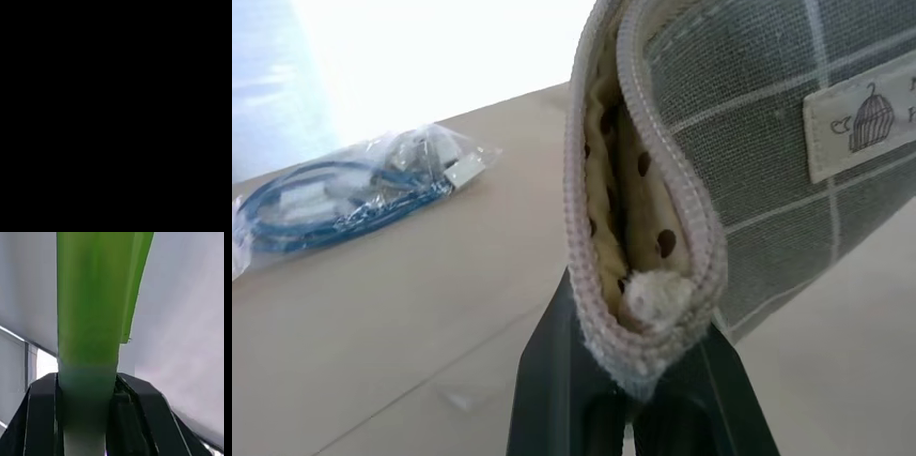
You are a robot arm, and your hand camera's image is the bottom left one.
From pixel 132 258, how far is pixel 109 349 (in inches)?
0.84

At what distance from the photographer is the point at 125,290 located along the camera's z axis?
2.86 inches

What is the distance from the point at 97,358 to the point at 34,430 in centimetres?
2.3

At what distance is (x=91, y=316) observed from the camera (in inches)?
2.88

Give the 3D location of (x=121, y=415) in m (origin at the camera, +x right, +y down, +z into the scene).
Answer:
(0.002, 0.017, 0.077)

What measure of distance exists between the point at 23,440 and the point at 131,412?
2.6cm

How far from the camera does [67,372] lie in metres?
0.08

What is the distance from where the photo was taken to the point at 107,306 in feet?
0.24

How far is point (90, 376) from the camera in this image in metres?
0.08

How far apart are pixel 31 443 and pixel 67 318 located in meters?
0.03

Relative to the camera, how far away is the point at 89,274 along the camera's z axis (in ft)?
0.23

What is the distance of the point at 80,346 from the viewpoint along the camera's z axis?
76 millimetres

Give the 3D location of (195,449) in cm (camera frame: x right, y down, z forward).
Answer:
(1.7, 2.2, 7.0)

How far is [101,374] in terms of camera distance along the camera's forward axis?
8.0 centimetres

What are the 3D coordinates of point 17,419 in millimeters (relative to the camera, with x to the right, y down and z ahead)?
(-22, 18, 72)

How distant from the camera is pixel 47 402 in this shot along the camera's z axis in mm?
77
